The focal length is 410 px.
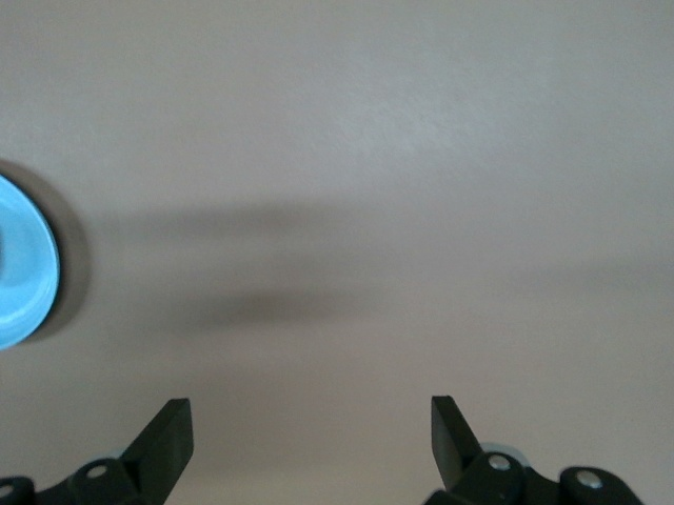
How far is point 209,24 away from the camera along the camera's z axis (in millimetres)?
371

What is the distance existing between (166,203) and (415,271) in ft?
0.859

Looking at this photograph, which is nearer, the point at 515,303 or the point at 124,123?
the point at 124,123

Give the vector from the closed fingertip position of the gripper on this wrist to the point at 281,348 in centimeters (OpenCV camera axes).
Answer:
(-5.2, 4.3, 27.9)

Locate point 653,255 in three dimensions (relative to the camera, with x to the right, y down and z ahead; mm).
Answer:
(326, 1, 420)

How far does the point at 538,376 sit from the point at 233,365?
33.9 cm

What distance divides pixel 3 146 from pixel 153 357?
25.6cm

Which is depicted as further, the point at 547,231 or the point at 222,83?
the point at 547,231

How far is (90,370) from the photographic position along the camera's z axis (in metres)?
0.449

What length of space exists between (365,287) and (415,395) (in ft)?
0.454

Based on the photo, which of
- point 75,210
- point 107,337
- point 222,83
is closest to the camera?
point 222,83

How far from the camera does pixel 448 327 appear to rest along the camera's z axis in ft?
1.435

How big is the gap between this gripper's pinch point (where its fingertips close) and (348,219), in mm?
266

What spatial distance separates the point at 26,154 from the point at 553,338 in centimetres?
57.5

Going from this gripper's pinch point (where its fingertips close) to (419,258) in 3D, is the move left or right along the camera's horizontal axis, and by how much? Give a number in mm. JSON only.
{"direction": "right", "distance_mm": 93}

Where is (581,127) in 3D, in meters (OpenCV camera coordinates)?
(0.235, -0.123, 0.391)

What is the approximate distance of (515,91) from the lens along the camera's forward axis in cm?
38.4

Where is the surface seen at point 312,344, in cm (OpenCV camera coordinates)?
(-3.0, 9.8, 44.1)

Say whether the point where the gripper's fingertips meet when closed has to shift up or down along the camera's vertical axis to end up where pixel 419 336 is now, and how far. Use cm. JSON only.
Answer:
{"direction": "down", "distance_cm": 2.9}

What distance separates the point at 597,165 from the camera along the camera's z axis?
0.399 m

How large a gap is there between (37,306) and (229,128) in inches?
10.75

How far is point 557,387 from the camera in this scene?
454 mm

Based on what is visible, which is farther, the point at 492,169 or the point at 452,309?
the point at 452,309

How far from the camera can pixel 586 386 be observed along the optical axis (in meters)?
0.453

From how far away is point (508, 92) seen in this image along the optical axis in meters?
0.384

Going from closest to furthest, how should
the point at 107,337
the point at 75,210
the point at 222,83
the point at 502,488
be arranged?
the point at 502,488, the point at 222,83, the point at 75,210, the point at 107,337

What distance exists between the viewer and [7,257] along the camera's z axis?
0.414 m
